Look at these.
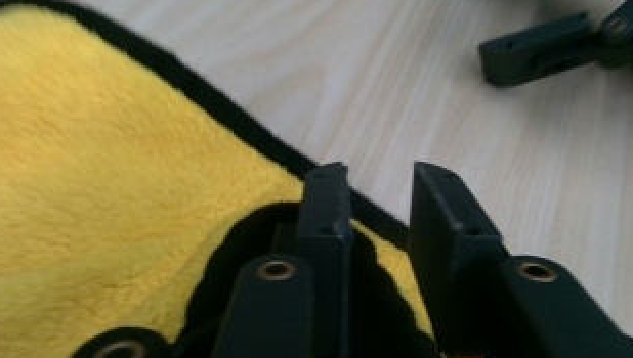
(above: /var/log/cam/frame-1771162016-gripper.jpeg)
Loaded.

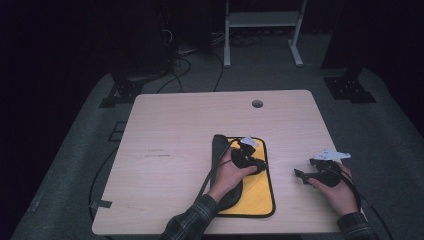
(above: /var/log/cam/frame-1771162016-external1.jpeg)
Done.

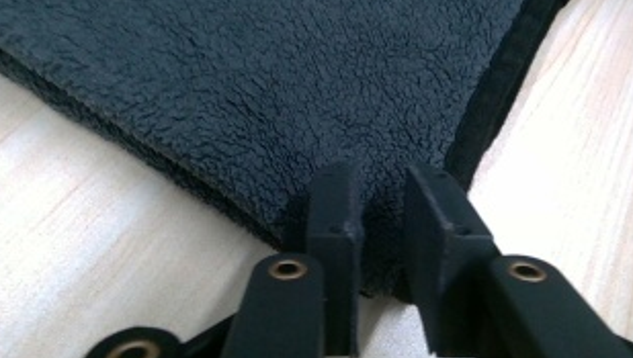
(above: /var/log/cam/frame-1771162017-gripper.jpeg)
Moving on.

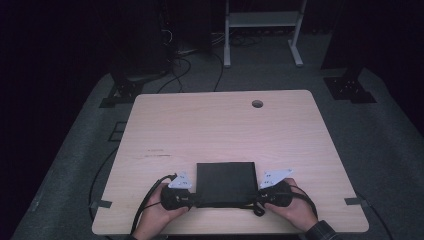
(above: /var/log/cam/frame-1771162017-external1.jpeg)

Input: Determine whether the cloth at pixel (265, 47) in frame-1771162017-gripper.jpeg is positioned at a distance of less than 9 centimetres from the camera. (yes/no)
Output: no
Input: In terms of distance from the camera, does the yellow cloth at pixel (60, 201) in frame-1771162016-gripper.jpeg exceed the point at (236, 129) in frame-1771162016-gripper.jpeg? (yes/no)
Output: no
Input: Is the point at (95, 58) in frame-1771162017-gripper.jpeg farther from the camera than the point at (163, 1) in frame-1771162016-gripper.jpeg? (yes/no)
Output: no
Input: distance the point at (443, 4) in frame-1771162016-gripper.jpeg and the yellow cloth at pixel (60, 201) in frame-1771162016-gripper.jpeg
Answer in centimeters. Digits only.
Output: 18.1
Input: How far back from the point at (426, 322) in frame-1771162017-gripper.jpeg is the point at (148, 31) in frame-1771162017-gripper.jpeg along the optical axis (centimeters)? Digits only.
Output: 3.1
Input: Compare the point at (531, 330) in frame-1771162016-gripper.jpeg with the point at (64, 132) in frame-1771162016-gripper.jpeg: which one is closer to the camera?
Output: point at (531, 330) in frame-1771162016-gripper.jpeg
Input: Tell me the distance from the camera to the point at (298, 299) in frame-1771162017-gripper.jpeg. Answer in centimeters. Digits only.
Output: 6.6
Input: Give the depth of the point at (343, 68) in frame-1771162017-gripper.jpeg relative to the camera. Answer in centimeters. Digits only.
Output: 12.4
